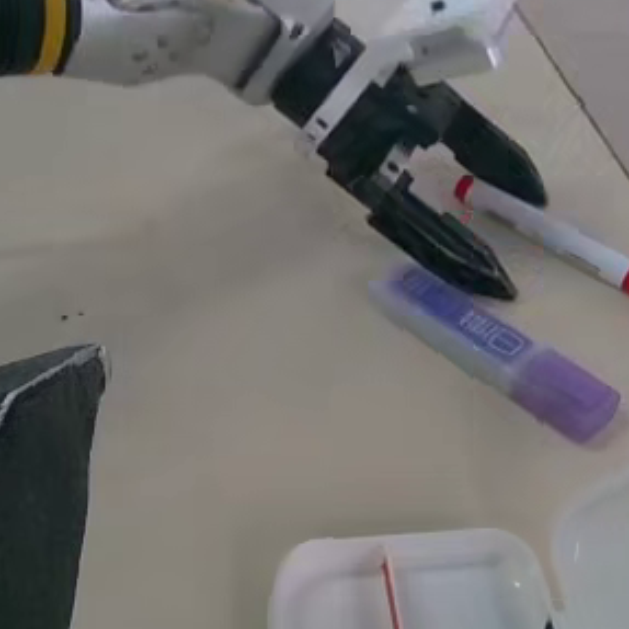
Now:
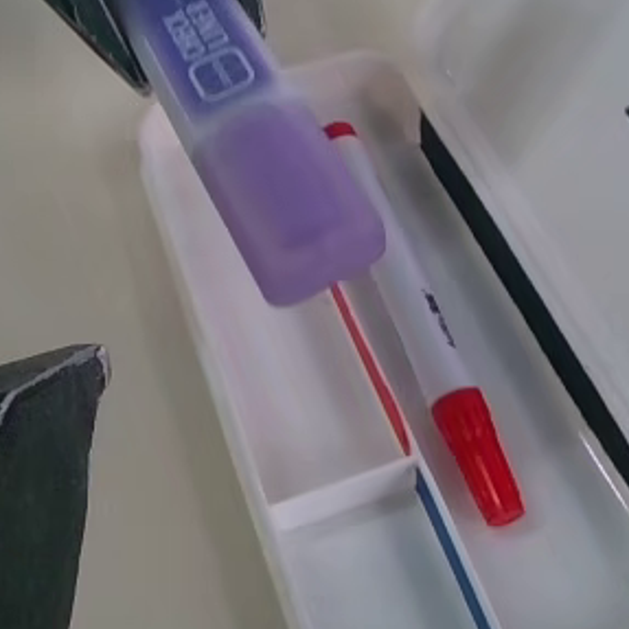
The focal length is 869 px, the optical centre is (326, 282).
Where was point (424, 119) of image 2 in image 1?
[549, 620]
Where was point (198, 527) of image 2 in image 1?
out of view
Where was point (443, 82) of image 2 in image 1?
[575, 585]
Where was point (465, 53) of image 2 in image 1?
[602, 567]
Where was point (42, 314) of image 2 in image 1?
out of view
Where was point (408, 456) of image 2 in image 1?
out of view
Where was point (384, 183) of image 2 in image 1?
out of view
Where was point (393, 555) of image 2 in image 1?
out of view
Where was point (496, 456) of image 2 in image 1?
out of view
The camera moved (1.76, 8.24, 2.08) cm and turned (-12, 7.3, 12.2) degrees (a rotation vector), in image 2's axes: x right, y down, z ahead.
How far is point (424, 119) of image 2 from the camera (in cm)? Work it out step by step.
Match in image 1: (549, 620)
Lens distortion: small
Without the rotation = (549, 620) rotated by (12, -7.3, -12.2) degrees = (469, 380)
Parallax in y = 380 - 119 = 261 px
Pixels from centre = 380 - 282 = 98 px
Depth = (focal length × move down - pixels from centre × move ahead) / parallax = (869 × 8.24 - 98 × 2.08) / 261 = (7160.56 - 203.84) / 261 = 6956.72 / 261 = 26.7 cm
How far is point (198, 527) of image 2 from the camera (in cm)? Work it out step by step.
Match in image 1: out of view, so can't triangulate
Depth by eye ≈ 20.2 cm
